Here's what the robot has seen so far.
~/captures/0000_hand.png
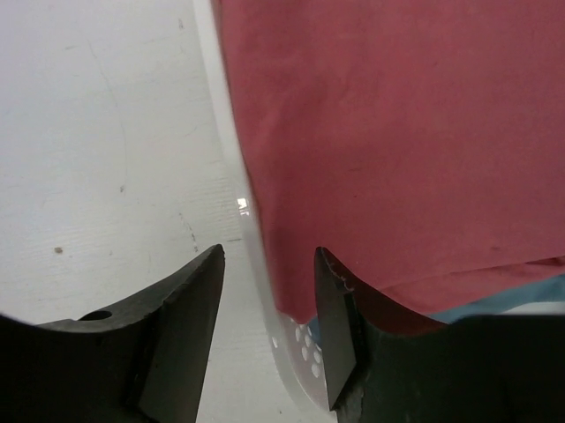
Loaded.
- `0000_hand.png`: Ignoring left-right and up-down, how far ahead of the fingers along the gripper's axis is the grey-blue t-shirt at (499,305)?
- 0.7 centimetres.
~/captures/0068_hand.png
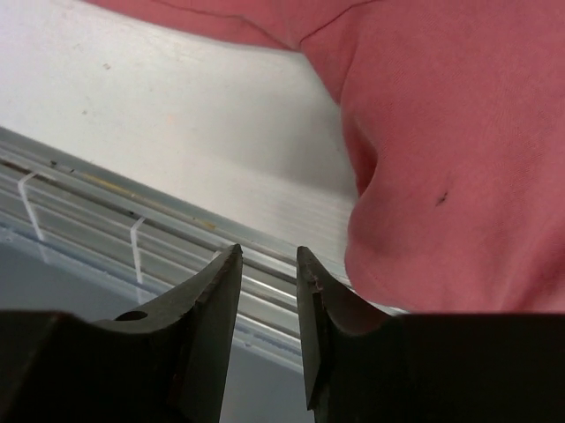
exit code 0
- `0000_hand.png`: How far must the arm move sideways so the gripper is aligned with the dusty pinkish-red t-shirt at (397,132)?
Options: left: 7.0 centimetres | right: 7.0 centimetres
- right: 7.0 centimetres
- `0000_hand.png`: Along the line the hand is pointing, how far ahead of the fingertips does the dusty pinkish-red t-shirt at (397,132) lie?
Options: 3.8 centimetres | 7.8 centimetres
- 7.8 centimetres
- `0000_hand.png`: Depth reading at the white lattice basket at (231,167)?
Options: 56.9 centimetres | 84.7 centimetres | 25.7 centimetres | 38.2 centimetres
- 25.7 centimetres
